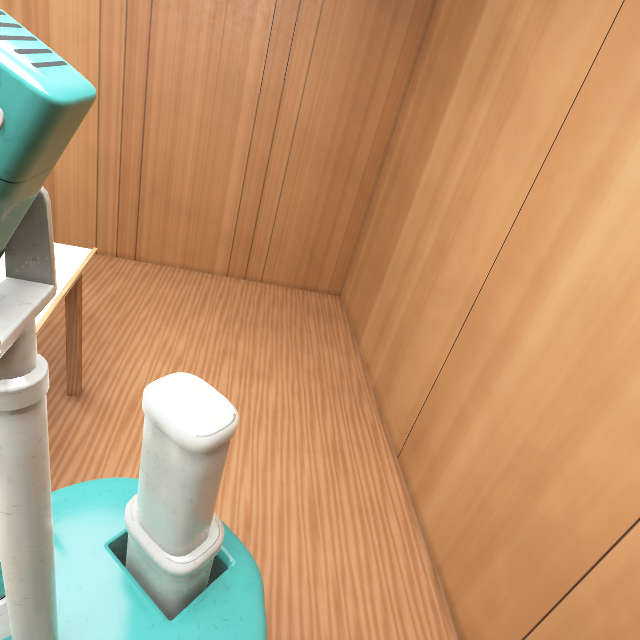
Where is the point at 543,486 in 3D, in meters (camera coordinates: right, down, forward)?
(0.696, 0.518, 1.398)

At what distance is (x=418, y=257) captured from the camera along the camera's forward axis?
250.7 centimetres

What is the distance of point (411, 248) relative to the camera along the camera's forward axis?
261.6 centimetres

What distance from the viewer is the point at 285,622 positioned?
5.099 ft

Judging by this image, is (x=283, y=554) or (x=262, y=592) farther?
(x=283, y=554)

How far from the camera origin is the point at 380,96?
3072 millimetres

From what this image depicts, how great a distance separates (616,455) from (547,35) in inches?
60.79

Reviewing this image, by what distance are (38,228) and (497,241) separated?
5.752 feet

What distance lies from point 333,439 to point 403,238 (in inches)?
50.04

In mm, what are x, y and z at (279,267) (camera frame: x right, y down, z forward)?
(-329, -426, 3647)

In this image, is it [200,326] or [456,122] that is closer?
[456,122]

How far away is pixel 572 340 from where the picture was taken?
54.18 inches

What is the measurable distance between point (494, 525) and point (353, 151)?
2.58 meters

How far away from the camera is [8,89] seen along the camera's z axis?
0.25m

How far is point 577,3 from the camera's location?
62.39 inches

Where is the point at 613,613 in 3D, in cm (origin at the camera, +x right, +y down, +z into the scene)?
(73.2, 73.2, 112.1)

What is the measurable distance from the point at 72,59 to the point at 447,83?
2246 millimetres

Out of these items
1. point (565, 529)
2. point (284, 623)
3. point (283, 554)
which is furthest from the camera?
point (283, 554)

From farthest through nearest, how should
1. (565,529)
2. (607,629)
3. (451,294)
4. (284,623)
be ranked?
(451,294), (284,623), (565,529), (607,629)

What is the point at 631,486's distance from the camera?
1126 mm

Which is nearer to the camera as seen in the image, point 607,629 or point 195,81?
point 607,629

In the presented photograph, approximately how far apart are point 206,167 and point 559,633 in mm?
3103

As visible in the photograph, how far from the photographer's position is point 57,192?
312.5 cm
